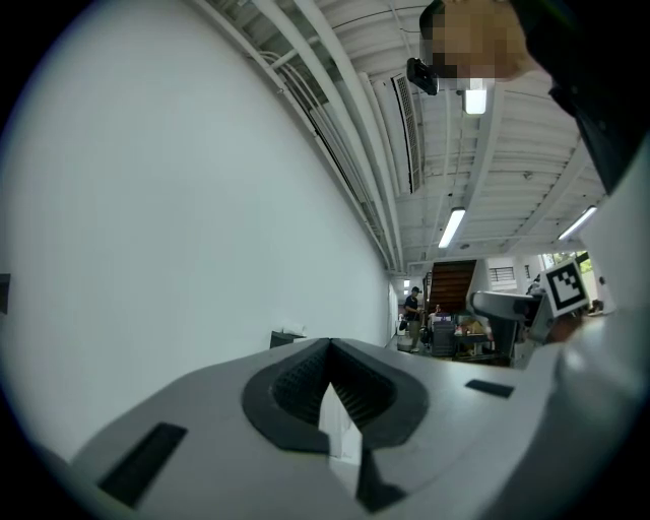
* **the spot at (230, 275) depth:** 54 centimeters
* **distance between the spot at (374, 189) and the spot at (361, 268):** 104 centimeters
* **distant one of the spot at (392, 183), the spot at (412, 195):** The spot at (412, 195)
* **distance from camera to the spot at (351, 211):** 193 centimeters
* **the spot at (361, 268) z distance from camera:** 208 centimeters
* **the spot at (432, 258) depth from viewpoint:** 376 centimeters
* **lens-to-spot at (374, 189) distance:** 155 centimeters
